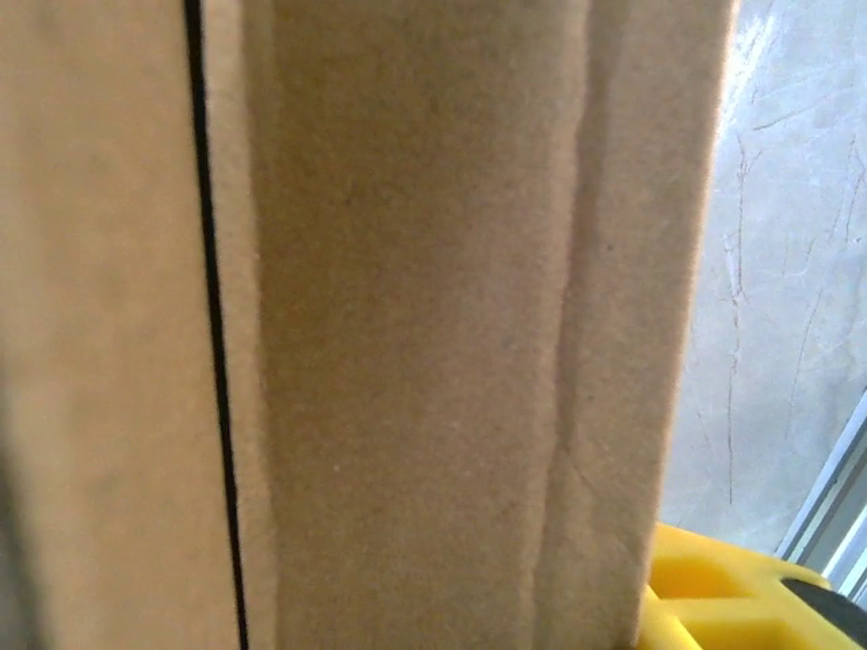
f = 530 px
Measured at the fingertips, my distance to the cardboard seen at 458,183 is 6.6 cm.
